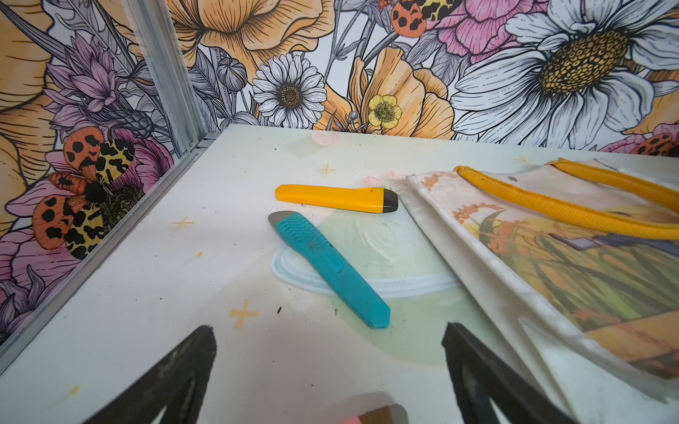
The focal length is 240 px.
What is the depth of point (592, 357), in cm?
12.2
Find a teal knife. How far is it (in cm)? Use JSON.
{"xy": [295, 230], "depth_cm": 23.2}
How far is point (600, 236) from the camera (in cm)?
20.6
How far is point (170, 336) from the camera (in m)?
0.174
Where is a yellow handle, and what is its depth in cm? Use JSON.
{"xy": [574, 214], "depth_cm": 21.9}
